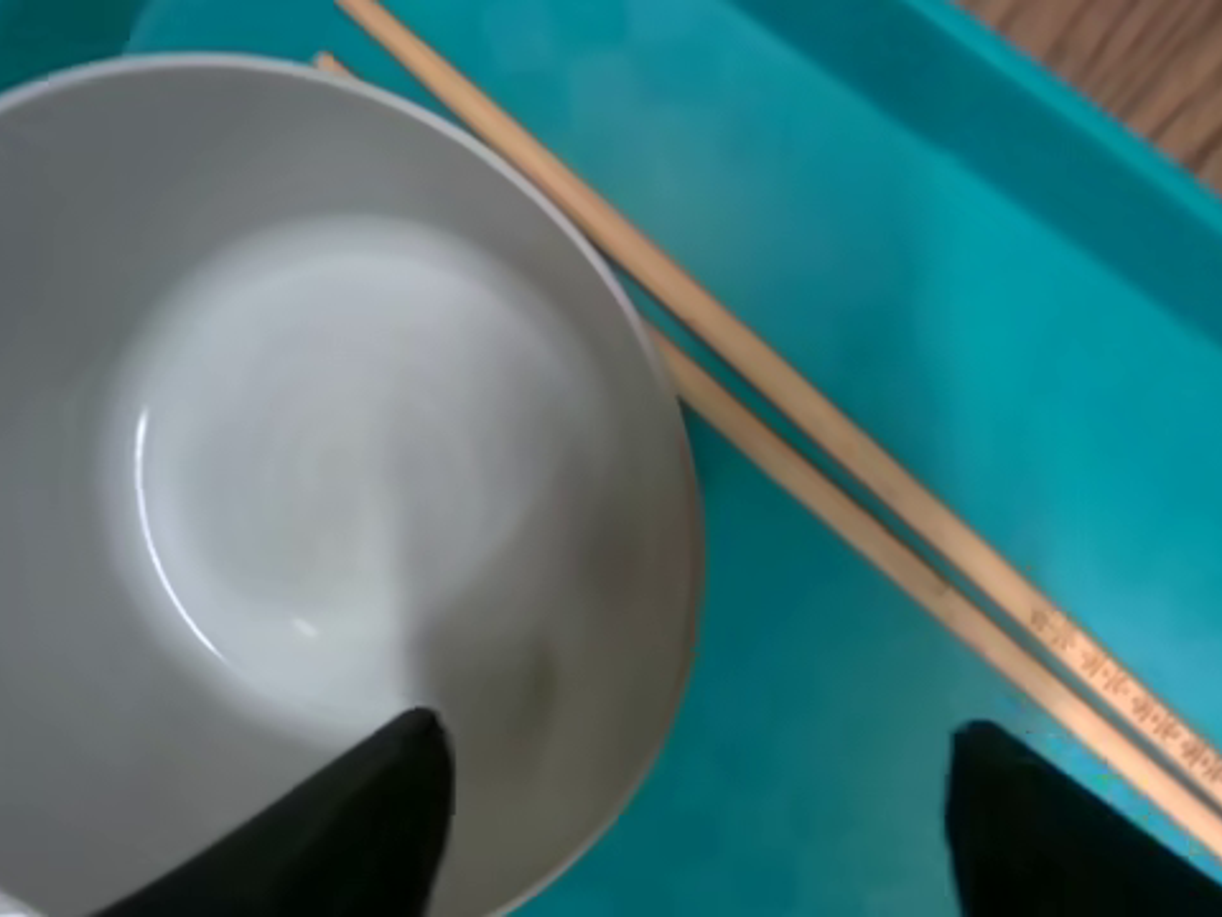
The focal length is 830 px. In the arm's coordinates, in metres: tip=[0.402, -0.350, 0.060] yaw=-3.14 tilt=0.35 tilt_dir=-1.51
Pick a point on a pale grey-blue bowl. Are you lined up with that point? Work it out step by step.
Pale grey-blue bowl: pixel (268, 436)
Spot straight below the gripper: (704, 606)
Gap right in the image: about -0.080 m
Gap up in the image: about 0.032 m
Image right, in the arm's axes = (cos(yaw), sin(yaw)) = (cos(-3.14), sin(-3.14)) = (-1.000, -0.002)
Image up, in the arm's axes = (-sin(yaw), cos(yaw)) = (0.002, -1.000)
Move = gap right * image right + gap up * image up = -0.080 * (-1.000, -0.002) + 0.032 * (0.002, -1.000) = (0.080, -0.032) m
New position = tip + move = (0.402, -0.350) + (0.080, -0.032) = (0.482, -0.382) m
Length of the move = sqrt(0.080^2 + (-0.032)^2) = 0.086 m
Lined up (within 0.02 m)? 0.086 >= 0.02, so no
